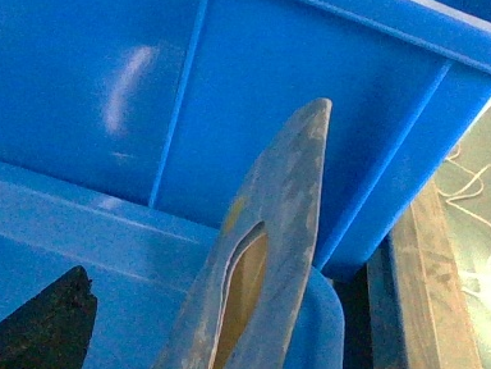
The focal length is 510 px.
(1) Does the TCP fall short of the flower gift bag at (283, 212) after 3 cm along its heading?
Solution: no
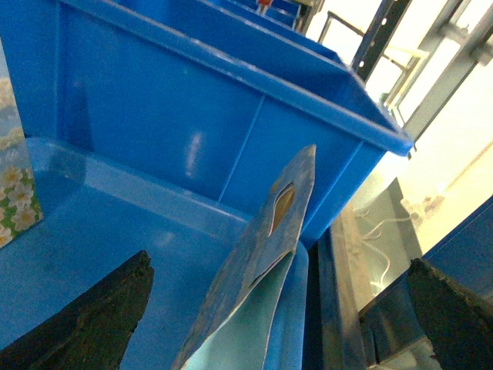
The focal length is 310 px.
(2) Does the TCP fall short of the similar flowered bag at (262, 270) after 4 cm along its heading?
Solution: no
